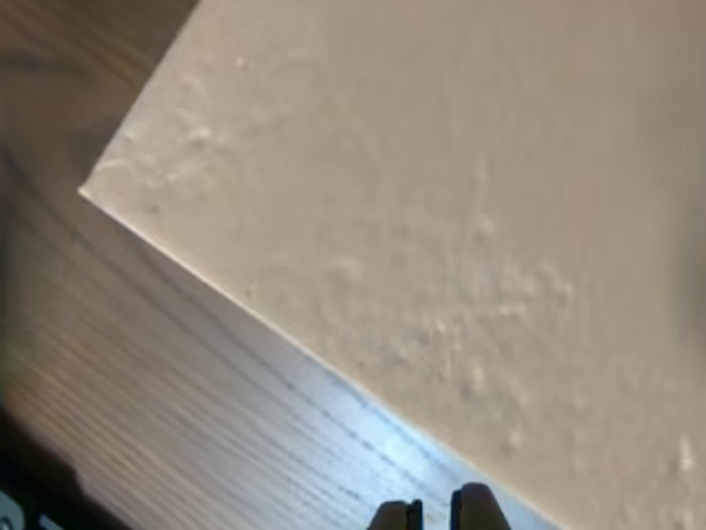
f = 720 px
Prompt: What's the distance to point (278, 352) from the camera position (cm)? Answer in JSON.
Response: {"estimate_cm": 33.2}

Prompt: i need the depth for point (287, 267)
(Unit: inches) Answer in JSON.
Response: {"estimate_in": 7.2}

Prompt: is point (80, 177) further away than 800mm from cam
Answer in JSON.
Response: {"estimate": false}

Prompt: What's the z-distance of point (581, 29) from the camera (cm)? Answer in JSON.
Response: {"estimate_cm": 16.9}

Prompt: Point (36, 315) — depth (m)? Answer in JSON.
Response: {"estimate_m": 0.390}

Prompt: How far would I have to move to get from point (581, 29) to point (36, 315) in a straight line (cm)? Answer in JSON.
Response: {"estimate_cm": 32.3}

